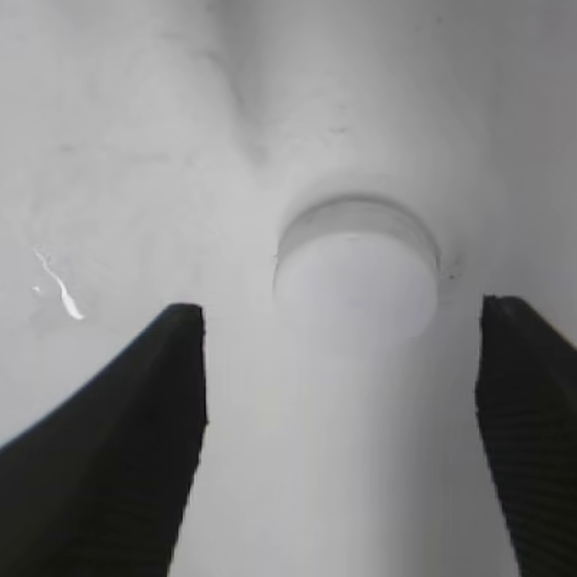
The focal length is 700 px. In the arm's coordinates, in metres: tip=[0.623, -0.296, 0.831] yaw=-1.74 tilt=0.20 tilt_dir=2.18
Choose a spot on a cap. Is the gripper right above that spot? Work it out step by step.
Cap: pixel (357, 278)
Where the gripper would land: (367, 219)
Gap right in the picture ≈ -0.002 m
Gap up in the picture ≈ -0.014 m
Picture right, in the arm's axes = (cos(yaw), sin(yaw)) = (cos(-1.74), sin(-1.74)) = (-0.168, -0.986)
Picture up, in the arm's axes = (-sin(yaw), cos(yaw)) = (0.986, -0.168)
Move = gap right × picture right + gap up × picture up = -0.002 × (-0.168, -0.986) + (-0.014) × (0.986, -0.168) = (-0.013, 0.004) m
Goal = tip + move = (0.623, -0.296) + (-0.013, 0.004) = (0.610, -0.292) m
Length of the move = √((-0.013)² + 0.004²) = 0.014 m
Lined up (within 0.02 m)? 0.014 < 0.02, so yes
